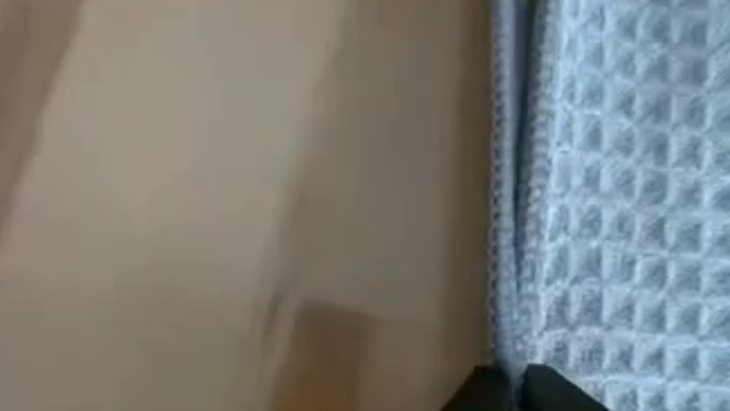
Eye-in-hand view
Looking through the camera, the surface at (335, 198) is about 4.8 in away.
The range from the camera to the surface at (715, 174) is 5.0 in.
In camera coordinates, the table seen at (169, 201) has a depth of 4.6 in.
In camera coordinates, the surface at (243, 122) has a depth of 4.8 in.
